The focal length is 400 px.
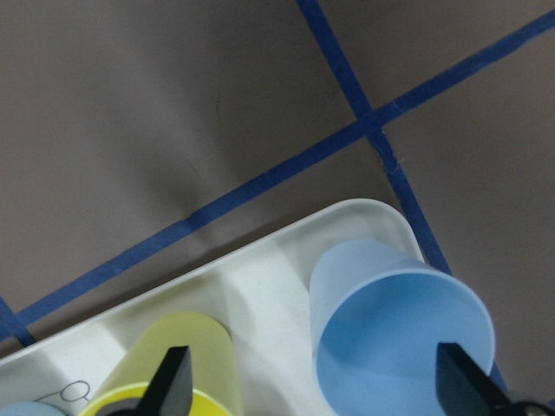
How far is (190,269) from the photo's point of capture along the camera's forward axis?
237 millimetres

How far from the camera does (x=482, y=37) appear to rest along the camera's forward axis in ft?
0.732

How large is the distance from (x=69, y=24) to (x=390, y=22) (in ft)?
0.552

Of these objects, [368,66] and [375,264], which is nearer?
[375,264]

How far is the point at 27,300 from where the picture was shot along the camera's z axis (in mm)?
233

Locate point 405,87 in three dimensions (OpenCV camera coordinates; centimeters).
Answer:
(7.0, -6.8, 22.5)

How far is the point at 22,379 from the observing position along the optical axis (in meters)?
0.238

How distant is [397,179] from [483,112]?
62 mm

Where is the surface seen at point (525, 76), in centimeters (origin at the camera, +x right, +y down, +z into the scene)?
(14.0, -7.6, 22.9)

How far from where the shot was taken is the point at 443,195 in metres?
0.240

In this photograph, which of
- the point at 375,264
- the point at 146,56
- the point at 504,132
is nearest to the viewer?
the point at 375,264

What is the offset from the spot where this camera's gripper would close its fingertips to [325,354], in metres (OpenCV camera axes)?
(0.010, 0.014, 0.037)

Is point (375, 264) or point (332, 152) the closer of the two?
point (375, 264)

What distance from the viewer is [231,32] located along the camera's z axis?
0.212 m

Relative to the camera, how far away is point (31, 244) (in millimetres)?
227

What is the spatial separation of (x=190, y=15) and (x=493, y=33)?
16.6 cm

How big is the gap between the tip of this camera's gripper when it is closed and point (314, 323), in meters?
0.020

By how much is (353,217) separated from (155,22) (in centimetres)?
15.0

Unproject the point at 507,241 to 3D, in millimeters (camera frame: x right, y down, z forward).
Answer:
(142, 20, 250)

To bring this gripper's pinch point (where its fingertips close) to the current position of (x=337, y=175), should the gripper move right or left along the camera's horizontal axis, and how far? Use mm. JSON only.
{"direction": "right", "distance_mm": 21}

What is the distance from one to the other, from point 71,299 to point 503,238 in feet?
0.863

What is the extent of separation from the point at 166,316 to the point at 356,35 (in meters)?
0.192

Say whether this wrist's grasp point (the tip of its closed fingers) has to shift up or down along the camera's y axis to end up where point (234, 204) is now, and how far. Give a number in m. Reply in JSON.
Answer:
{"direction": "up", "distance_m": 0.061}

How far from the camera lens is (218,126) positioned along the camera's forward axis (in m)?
0.222

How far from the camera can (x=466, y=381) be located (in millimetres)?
120

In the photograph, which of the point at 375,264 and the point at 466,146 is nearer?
the point at 375,264

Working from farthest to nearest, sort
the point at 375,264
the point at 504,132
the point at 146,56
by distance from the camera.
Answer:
the point at 504,132
the point at 146,56
the point at 375,264
